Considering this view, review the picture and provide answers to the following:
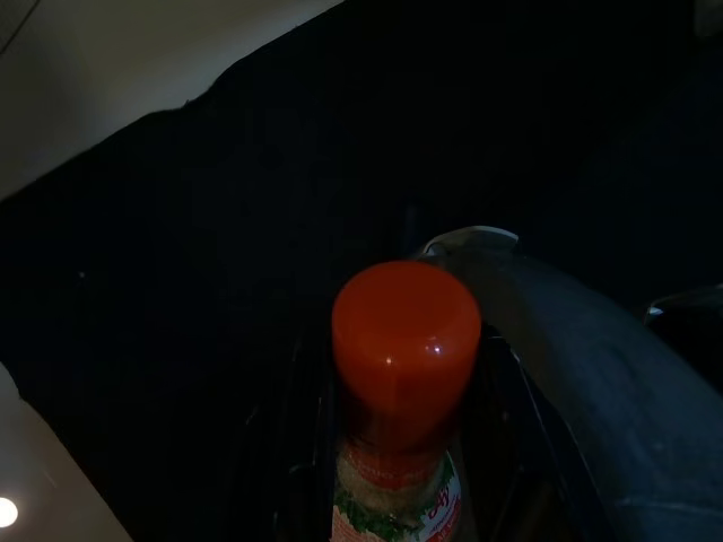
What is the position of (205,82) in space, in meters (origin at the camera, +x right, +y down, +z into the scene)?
(-0.179, -0.215, 0.507)

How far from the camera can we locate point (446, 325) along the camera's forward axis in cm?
7.5

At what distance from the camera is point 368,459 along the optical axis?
9.1 cm

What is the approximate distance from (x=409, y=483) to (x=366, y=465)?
0.011 m

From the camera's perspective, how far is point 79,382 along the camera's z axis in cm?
54.5

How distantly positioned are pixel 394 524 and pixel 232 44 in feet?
1.747

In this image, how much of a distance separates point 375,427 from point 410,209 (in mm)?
493

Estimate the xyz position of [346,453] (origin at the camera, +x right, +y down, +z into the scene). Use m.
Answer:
(-0.004, 0.039, 0.096)

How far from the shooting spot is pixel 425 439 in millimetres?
82

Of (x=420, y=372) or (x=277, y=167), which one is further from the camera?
(x=277, y=167)

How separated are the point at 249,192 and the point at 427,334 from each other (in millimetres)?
496

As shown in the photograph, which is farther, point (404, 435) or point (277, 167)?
point (277, 167)

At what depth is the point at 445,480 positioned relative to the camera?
0.101 m

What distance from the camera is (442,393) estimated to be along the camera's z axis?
0.245ft

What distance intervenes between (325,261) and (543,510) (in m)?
0.506

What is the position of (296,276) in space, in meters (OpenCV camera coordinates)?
(-0.083, 0.004, 0.564)

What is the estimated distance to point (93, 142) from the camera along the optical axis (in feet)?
1.653

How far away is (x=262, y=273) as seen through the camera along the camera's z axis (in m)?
0.558

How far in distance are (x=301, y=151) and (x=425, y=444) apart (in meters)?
0.489

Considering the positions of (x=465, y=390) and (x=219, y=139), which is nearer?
(x=465, y=390)

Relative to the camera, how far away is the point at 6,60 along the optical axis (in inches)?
18.91
